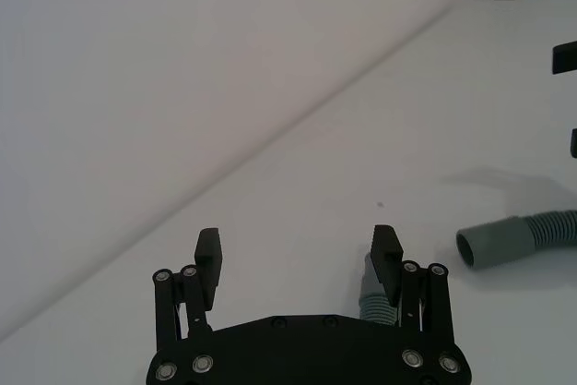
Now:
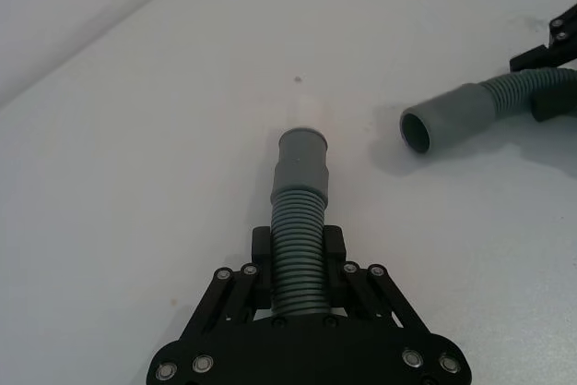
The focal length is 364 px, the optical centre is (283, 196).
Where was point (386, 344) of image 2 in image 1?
on the gripper
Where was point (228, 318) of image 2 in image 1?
on the gripper
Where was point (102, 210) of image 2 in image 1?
[247, 311]
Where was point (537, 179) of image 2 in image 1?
out of view
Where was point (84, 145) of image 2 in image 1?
[238, 269]
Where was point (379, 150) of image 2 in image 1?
hidden
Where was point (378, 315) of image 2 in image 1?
on the gripper
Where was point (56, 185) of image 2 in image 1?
[221, 293]
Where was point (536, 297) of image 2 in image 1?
out of view
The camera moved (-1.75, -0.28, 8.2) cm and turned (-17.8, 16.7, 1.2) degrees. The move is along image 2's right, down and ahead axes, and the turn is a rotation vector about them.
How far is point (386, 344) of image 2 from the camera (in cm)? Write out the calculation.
In image 1: it moves with the camera, so can't triangulate
Depth by eye ≈ 9.6 cm
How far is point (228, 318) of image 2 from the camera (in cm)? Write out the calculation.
In image 1: it moves with the camera, so can't triangulate
Depth by eye ≈ 11.6 cm
